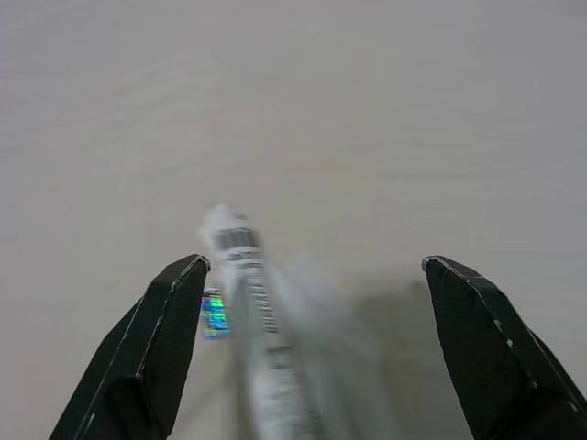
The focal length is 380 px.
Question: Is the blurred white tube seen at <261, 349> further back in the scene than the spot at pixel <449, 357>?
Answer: yes

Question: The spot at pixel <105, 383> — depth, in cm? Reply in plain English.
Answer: Measured from the camera, the spot at pixel <105, 383> is 6.2 cm away.

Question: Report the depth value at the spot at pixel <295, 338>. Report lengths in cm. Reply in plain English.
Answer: The spot at pixel <295, 338> sits 14.9 cm from the camera.

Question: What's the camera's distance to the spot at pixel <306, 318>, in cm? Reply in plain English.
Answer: The distance from the camera to the spot at pixel <306, 318> is 15.4 cm.

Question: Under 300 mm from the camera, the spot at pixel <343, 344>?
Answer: yes

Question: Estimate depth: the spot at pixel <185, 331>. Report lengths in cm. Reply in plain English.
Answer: The distance between the lens and the spot at pixel <185, 331> is 8.8 cm.

